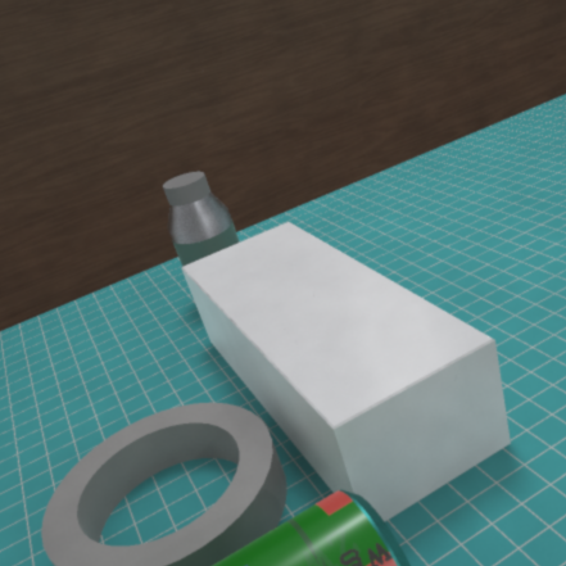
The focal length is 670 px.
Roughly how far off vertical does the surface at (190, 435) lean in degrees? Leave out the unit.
0

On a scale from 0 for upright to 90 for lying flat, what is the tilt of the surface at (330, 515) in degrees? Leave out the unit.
83

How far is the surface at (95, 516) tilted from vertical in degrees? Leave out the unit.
0

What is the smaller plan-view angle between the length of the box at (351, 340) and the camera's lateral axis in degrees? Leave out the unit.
66

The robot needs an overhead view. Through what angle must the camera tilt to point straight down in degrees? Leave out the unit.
65

